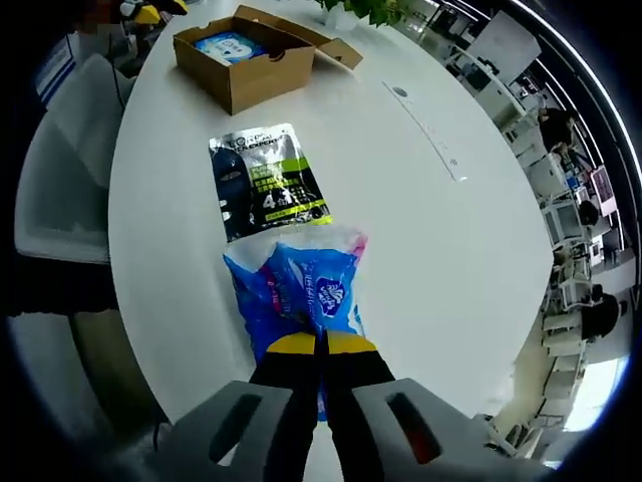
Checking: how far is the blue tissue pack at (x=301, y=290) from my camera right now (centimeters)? 10.3 centimeters.
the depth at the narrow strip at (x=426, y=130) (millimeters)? 365 millimeters.
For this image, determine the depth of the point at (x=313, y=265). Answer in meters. 0.108 meters.
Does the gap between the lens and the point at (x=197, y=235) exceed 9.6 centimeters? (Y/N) Y.
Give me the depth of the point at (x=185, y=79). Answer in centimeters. 26.6 centimeters.
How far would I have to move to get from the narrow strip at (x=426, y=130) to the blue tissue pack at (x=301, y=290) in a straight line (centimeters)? 43.1 centimeters.
